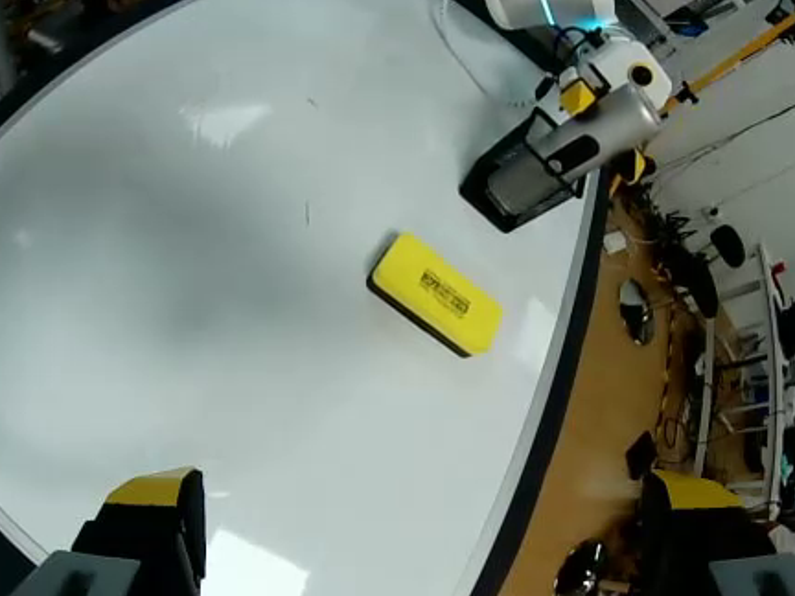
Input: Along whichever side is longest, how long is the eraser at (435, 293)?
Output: 11 centimeters
